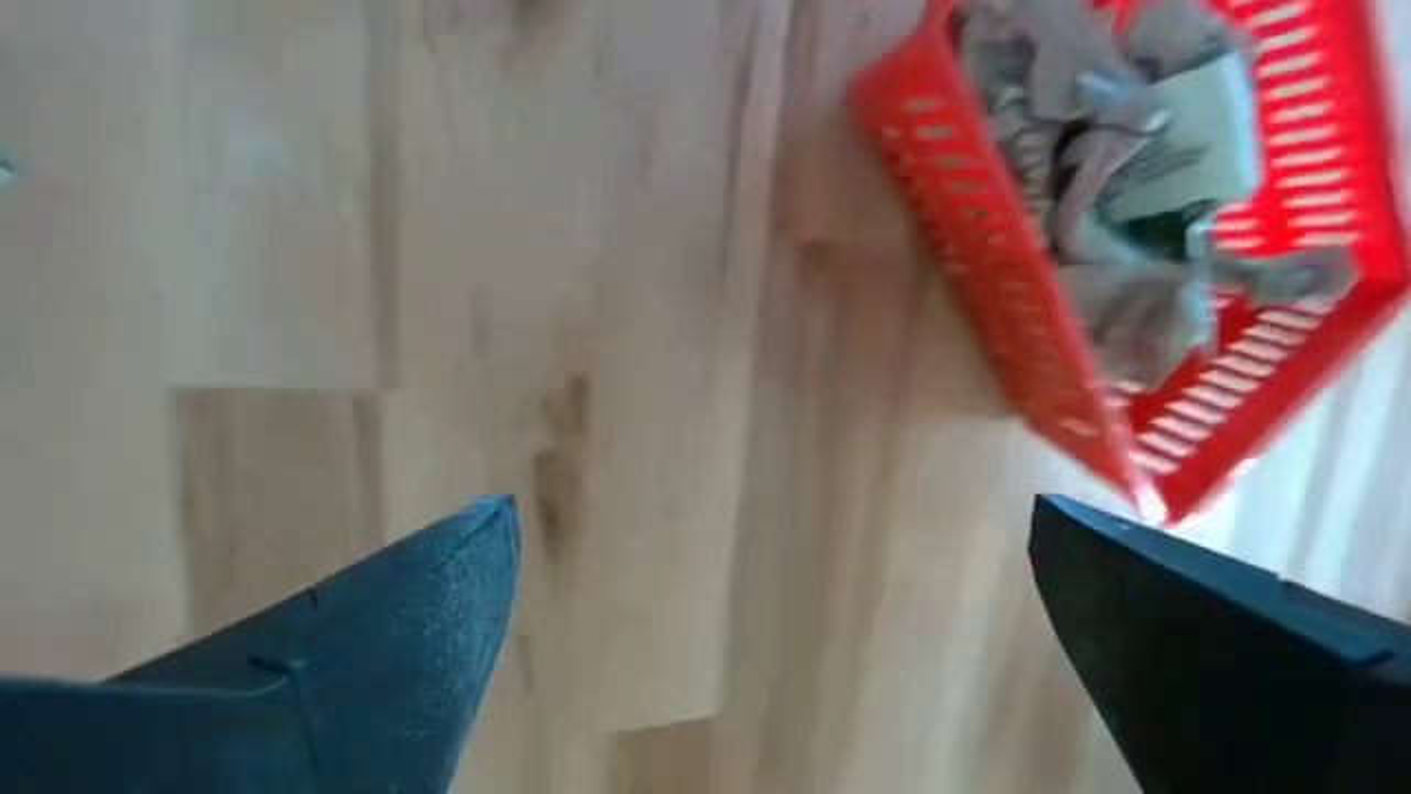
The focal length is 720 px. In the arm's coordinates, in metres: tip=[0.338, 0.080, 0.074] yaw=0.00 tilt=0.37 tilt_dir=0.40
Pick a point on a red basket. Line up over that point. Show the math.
Red basket: at (1169, 440)
Going straight down, the gripper lands at: (648, 407)
Error right in the picture ≈ 0.145 m
Error up in the picture ≈ -0.014 m
Picture right, in the arm's axes = (cos(yaw), sin(yaw)) = (cos(0.00), sin(0.00)) = (1.000, 0.000)
Picture up, in the arm's axes = (-sin(yaw), cos(yaw)) = (0.000, 1.000)
Move = error right × picture right + error up × picture up = 0.145 × (1.000, 0.000) + (-0.014) × (0.000, 1.000) = (0.145, -0.014) m
Goal = tip + move = (0.338, 0.080) + (0.145, -0.014) = (0.483, 0.066) m
Length of the move = √(0.145² + (-0.014)²) = 0.146 m
Lined up before moving (within 0.02 m)? 0.146 ≥ 0.02, so no
